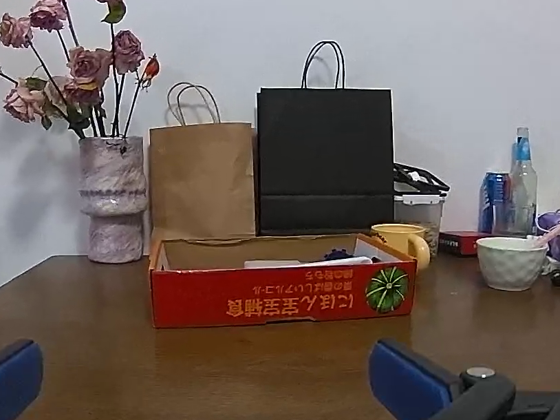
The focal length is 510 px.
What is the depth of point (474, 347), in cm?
49.4
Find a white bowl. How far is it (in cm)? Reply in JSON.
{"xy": [511, 264], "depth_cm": 66.5}
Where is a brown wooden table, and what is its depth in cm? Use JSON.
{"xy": [210, 377], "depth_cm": 46.3}
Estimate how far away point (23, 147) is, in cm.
108.1
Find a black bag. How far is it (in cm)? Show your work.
Pixel: (324, 164)
Endpoints: (258, 139), (392, 135)
Span in the image = √((392 − 258)² + (139 − 135)²) = 134 px
Real span ≈ 25.6 cm
Depth = focal length × real span ÷ span in the image = 510 × 25.6 ÷ 134 = 97.4 cm
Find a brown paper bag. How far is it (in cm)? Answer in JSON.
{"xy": [203, 177], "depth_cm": 99.7}
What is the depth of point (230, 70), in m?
1.034
